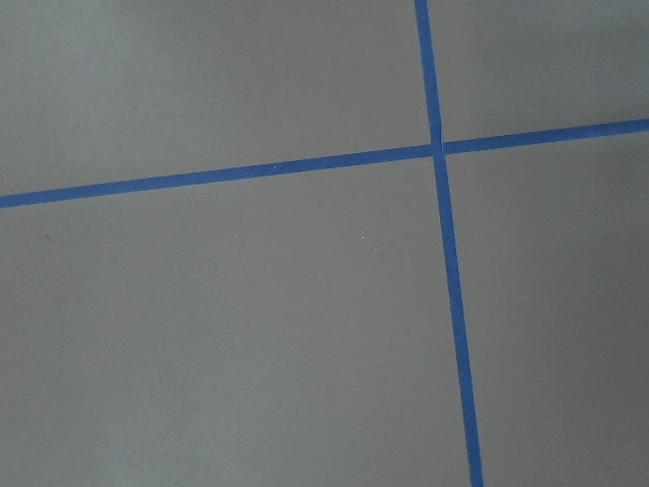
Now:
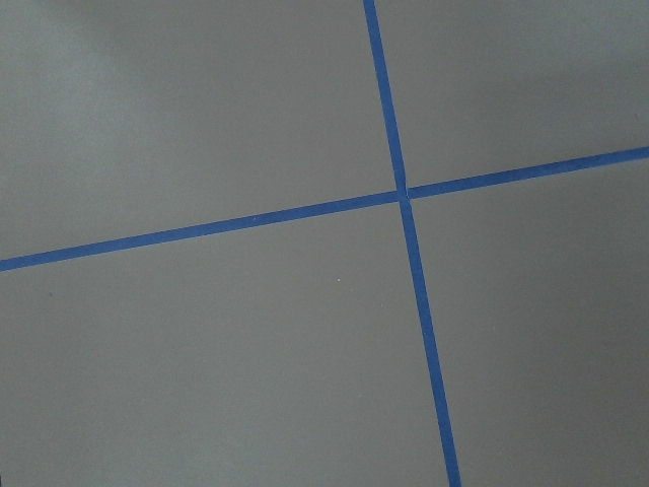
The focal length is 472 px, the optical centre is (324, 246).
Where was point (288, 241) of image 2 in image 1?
[310, 194]
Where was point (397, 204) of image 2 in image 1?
[430, 159]
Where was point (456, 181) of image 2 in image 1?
[496, 137]
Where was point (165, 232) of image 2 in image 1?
[176, 177]
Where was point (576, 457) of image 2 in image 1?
[603, 436]
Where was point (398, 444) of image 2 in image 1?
[416, 415]
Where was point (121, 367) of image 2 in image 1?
[122, 320]
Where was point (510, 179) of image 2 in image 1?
[554, 138]
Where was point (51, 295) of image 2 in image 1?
[48, 239]
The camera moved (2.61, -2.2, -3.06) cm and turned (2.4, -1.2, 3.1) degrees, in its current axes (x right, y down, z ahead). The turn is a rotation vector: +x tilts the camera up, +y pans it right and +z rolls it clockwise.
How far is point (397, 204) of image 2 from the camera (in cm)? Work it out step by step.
Match in image 1: (430, 159)
Lens distortion: small
Without the rotation = (430, 159) rotated by (-2.4, 1.2, -3.1) degrees = (435, 173)
Disparity in x = 435 - 397 = 38 px
Pixels from centre = 435 - 324 = 111 px
Depth = (focal length × move right - pixels from centre × move ahead) / disparity = (472 × 2.61 - 111 × (-3.06)) / 38 = (1231.92 - (-339.66)) / 38 = 1571.58 / 38 = 41.4 cm
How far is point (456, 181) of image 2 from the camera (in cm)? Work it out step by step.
Match in image 1: (496, 137)
Lens distortion: small
Without the rotation = (496, 137) rotated by (-2.4, 1.2, -3.1) degrees = (500, 148)
Disparity in x = 500 - 456 = 44 px
Pixels from centre = 500 - 324 = 176 px
Depth = (focal length × move right - pixels from centre × move ahead) / disparity = (472 × 2.61 - 176 × (-3.06)) / 44 = (1231.92 - (-538.56)) / 44 = 1770.48 / 44 = 40.2 cm
